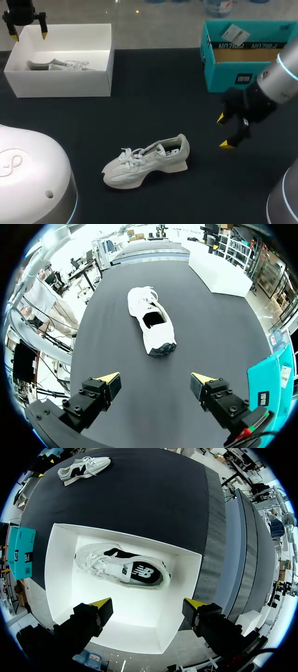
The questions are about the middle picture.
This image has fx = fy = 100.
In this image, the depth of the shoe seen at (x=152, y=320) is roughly 11 in.
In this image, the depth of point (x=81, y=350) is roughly 12 in.
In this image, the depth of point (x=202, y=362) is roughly 11 in.
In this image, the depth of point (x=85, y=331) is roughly 14 in.
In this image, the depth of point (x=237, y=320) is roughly 13 in.
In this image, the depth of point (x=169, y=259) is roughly 25 in.
